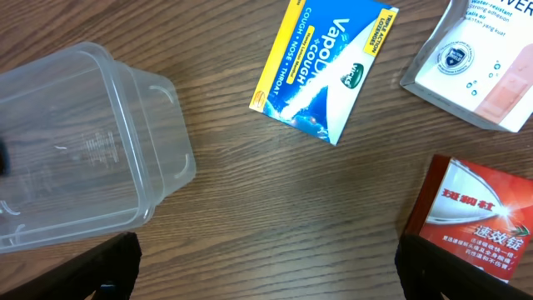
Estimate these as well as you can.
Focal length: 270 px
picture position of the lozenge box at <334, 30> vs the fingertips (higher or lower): higher
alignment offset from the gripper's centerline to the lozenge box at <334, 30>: 0.053 m right and 0.068 m up
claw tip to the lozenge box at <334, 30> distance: 0.178 m
